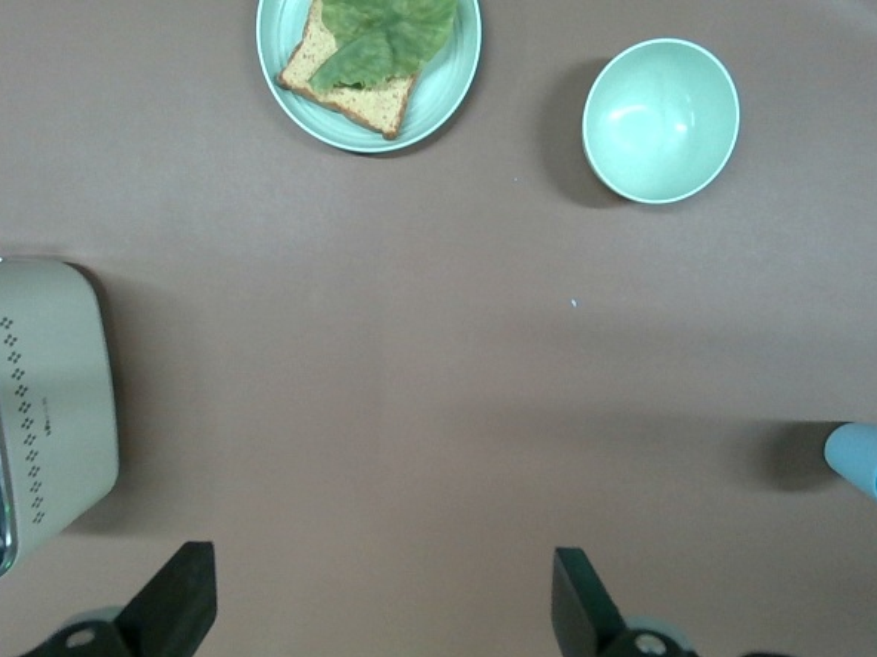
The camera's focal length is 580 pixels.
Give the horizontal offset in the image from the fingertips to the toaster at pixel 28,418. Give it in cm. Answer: 29.9 cm left.
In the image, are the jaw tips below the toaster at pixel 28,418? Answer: Yes.
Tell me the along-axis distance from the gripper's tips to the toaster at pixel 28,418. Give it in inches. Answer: Close to 11.2 in.
